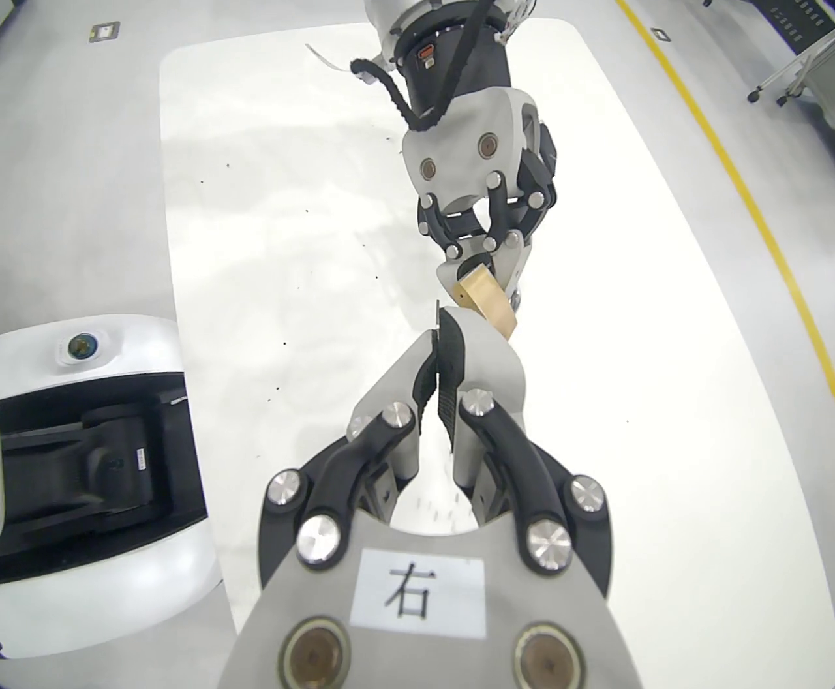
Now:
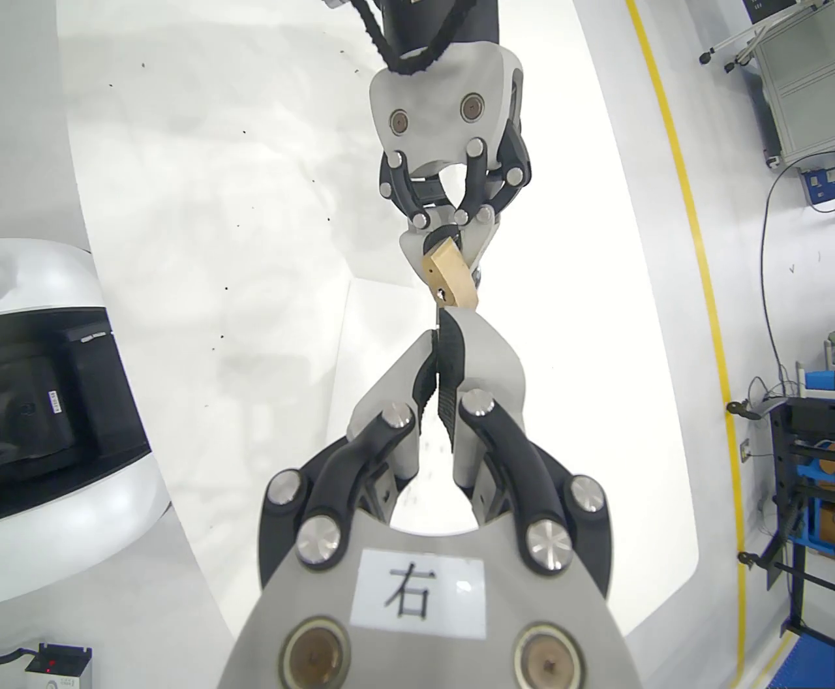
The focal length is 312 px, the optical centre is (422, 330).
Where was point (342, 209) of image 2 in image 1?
[390, 267]
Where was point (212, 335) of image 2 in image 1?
[268, 386]
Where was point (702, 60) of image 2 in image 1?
[750, 99]
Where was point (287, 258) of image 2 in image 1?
[339, 313]
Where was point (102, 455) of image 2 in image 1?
[174, 513]
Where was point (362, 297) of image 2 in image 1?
hidden
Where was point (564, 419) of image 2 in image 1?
[654, 485]
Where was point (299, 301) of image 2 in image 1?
[349, 353]
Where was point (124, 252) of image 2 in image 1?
[202, 313]
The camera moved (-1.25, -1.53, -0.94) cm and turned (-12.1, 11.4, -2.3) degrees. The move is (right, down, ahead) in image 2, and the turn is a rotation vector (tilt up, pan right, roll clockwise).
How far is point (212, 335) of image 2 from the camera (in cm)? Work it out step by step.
Same point in image 1: (268, 386)
Lens distortion: too large to triangulate
Depth by eye ≈ 25.9 cm
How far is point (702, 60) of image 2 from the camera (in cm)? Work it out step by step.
Same point in image 1: (750, 99)
Lens distortion: too large to triangulate
Depth by eye ≈ 180.2 cm
